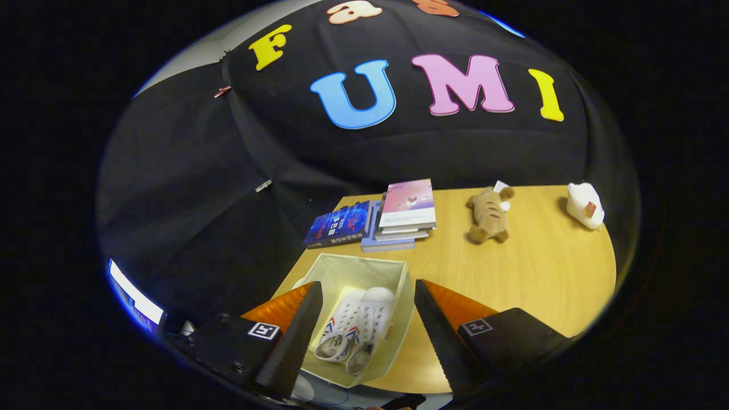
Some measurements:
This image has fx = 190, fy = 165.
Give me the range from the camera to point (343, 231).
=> approximately 0.626m
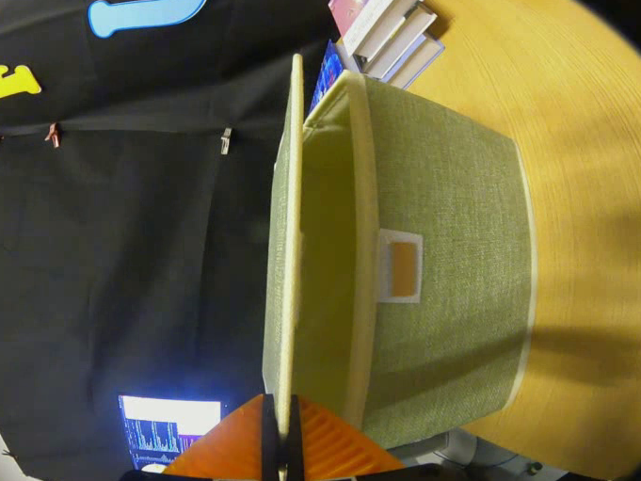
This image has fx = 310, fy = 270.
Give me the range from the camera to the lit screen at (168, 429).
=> approximately 0.721m
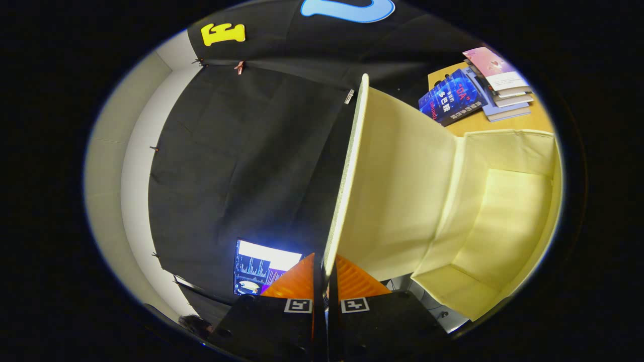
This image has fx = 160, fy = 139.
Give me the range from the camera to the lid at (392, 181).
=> approximately 0.167m
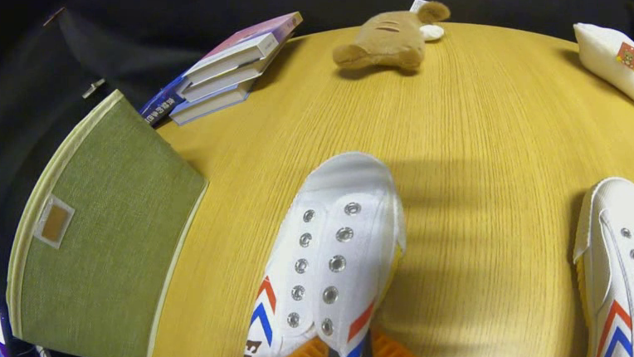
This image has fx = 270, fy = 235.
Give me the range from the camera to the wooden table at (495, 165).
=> approximately 0.198m
